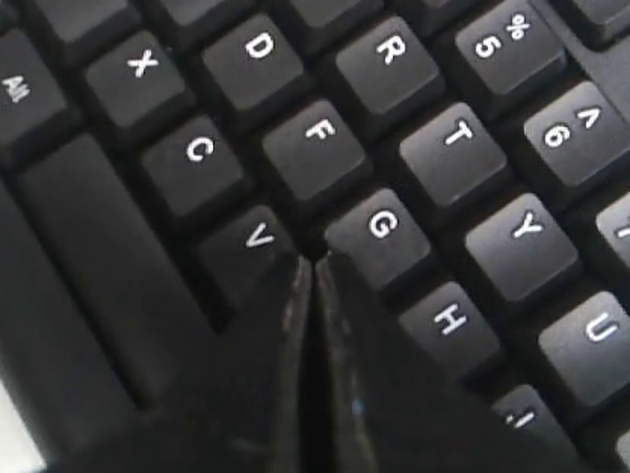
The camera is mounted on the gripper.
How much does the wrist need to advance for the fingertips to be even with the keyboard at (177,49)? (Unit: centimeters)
Around 3.2 centimeters
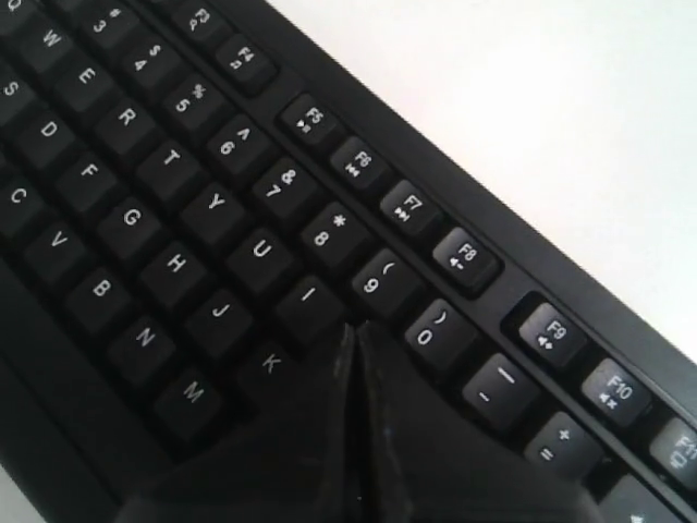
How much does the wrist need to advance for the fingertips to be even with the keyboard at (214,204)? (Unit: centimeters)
Around 4.3 centimeters
